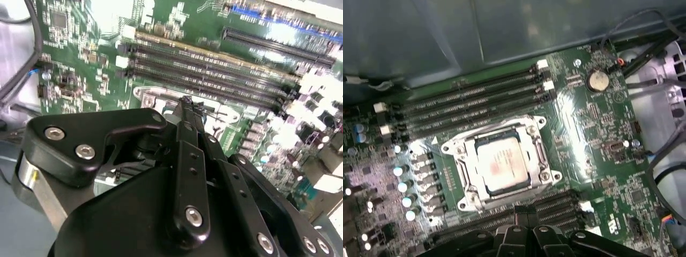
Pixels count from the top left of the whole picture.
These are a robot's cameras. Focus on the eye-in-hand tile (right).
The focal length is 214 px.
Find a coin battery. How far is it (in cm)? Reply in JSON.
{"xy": [597, 80], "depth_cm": 20.8}
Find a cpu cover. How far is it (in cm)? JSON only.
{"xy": [498, 133], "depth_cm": 19.9}
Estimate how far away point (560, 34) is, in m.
0.179
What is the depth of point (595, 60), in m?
0.214
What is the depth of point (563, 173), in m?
0.207
